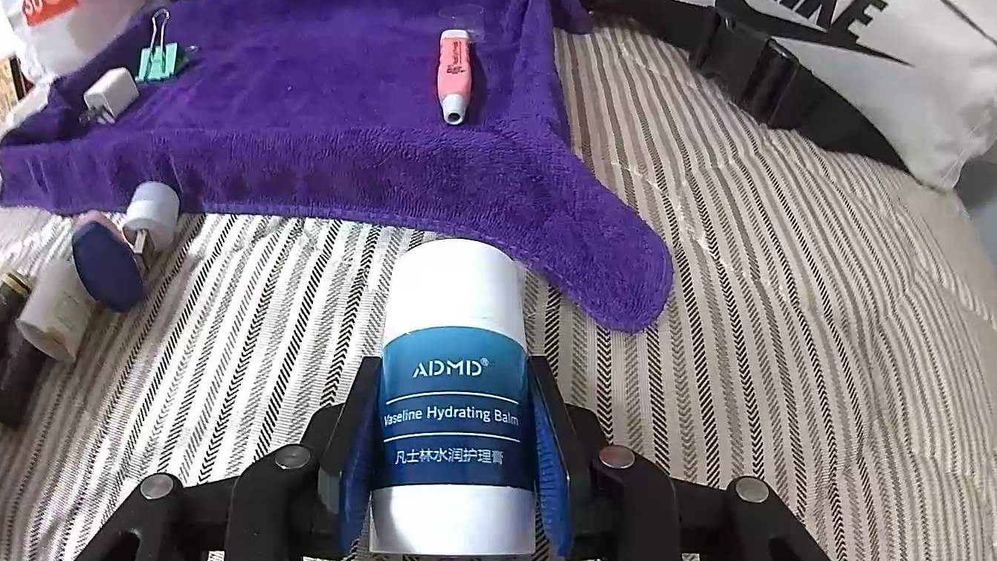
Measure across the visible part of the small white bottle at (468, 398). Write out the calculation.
Physical span ≈ 3.2 cm
Endpoints: (379, 398), (528, 398)
Span in pixels = 528 − 379 = 149 px
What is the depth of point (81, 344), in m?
0.13
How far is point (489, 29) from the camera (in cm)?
25.6
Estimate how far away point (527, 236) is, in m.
0.14
